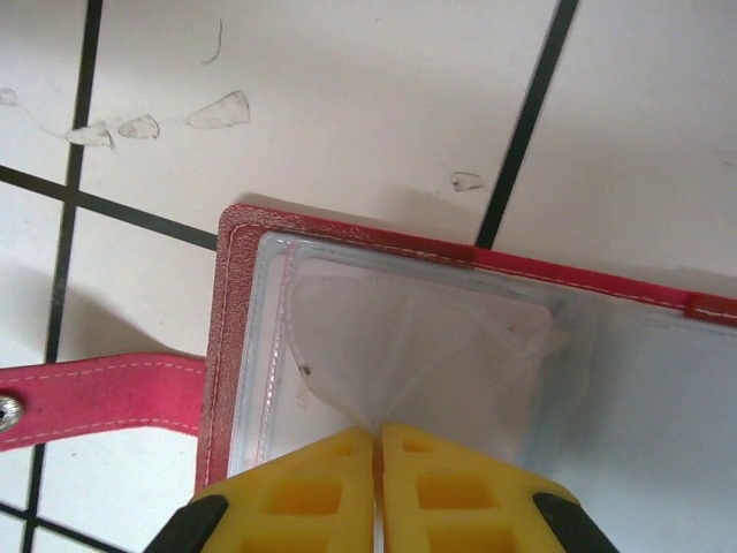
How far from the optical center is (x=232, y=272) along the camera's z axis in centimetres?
10.9

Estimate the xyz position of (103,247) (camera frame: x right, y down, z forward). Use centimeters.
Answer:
(-6.7, -0.9, 11.4)

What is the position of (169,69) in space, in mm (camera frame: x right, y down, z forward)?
(-45, -48, 103)

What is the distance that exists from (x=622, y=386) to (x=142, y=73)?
12.8 centimetres

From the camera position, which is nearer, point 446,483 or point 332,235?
point 446,483

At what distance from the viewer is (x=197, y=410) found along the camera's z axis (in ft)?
0.39

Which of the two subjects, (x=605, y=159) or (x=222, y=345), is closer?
(x=605, y=159)

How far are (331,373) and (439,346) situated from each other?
2.6 cm

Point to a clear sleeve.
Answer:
(438, 334)

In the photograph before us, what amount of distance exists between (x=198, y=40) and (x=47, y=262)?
6.9 cm

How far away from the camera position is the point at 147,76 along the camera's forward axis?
0.10m

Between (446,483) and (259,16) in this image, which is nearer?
(446,483)

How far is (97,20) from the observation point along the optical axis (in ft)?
0.34

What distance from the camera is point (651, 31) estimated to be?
87mm

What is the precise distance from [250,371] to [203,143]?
55mm

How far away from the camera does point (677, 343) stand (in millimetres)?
94

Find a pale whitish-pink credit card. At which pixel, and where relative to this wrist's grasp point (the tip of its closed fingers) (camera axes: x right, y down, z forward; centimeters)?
(273,386), offset (-2.5, -0.9, 1.7)

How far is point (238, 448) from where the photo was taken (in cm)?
11.5

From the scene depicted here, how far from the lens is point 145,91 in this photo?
0.343ft
